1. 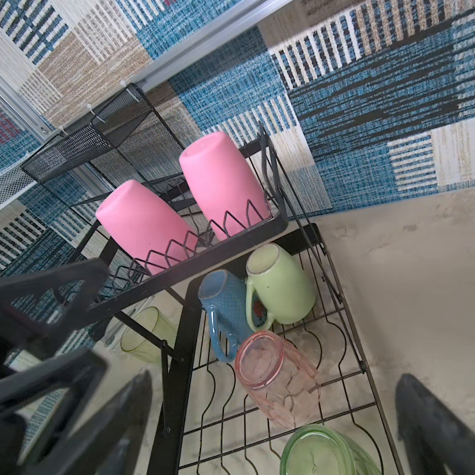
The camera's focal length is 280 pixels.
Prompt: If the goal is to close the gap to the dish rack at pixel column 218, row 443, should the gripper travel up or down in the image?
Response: down

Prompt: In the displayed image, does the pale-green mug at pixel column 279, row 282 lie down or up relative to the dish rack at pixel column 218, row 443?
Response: up

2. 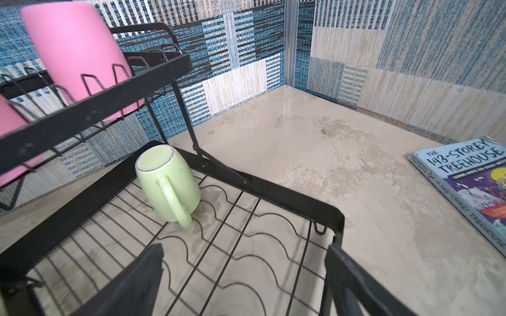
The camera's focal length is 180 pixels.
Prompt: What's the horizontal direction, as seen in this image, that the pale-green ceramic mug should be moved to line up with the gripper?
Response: right

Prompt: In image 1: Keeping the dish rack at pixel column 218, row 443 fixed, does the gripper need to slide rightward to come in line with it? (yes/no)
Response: no

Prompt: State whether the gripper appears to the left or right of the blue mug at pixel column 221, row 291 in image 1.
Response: right

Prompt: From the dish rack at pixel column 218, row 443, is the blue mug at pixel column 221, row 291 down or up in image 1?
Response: up

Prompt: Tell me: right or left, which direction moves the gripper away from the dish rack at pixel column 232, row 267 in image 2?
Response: right

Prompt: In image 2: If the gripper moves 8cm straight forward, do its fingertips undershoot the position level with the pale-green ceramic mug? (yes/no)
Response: yes

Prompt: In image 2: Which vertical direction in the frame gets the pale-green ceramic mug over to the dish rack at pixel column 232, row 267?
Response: down

